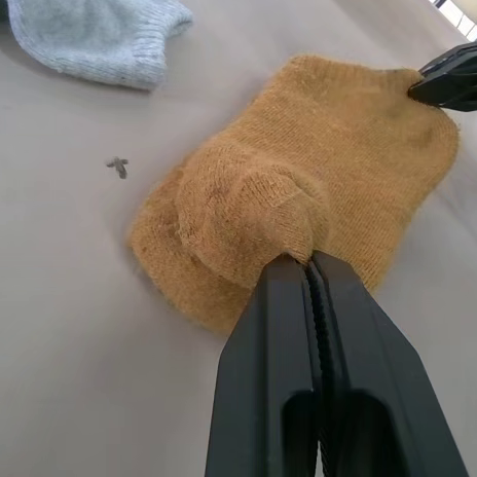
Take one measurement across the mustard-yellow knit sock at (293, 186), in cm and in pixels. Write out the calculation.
Physical size ≈ 8.4 cm
Edges: (233, 122), (381, 280)
Size in pixels = √((381 − 233)² + (280 − 122)²) = 216 px
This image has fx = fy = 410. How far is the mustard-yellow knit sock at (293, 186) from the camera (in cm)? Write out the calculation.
Depth = focal length × physical size ÷ size in pixels = 410 × 8.4 ÷ 216 = 15.9 cm
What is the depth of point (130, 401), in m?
0.097
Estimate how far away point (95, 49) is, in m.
0.149
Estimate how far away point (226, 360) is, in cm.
6.5
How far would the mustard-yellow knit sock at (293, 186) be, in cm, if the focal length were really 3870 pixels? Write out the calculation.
Depth = focal length × physical size ÷ size in pixels = 3870 × 8.4 ÷ 216 = 150.5 cm
